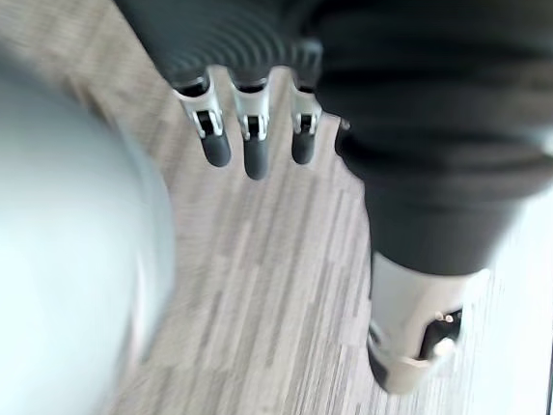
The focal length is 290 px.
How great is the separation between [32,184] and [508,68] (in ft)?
0.70

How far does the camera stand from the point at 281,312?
777 mm

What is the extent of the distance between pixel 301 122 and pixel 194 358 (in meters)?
0.62

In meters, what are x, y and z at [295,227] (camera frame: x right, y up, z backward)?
(0.055, -0.055, -0.817)

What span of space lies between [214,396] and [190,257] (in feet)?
1.08

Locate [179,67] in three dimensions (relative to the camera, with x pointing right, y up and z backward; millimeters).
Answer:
(-36, 53, -114)

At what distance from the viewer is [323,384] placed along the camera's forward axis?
2.821ft

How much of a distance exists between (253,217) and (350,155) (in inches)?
26.49

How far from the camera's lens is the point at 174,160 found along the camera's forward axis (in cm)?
61.4

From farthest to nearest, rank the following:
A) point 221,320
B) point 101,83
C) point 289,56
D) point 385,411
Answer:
point 385,411, point 221,320, point 101,83, point 289,56

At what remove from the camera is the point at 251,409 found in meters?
0.71

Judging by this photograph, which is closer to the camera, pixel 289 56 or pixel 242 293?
pixel 289 56

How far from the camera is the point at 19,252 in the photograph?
6.10 inches

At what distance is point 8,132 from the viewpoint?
0.17m

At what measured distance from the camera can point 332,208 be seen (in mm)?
908

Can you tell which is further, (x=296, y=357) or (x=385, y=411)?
(x=385, y=411)

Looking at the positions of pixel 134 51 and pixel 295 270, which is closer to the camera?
pixel 134 51

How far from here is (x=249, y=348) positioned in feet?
2.34

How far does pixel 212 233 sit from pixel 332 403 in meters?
0.68

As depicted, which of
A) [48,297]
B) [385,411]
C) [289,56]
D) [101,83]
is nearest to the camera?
[289,56]

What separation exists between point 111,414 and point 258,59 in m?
0.68

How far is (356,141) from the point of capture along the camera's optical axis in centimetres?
6.3

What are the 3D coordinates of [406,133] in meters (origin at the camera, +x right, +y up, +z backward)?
(0.024, 0.013, -0.054)
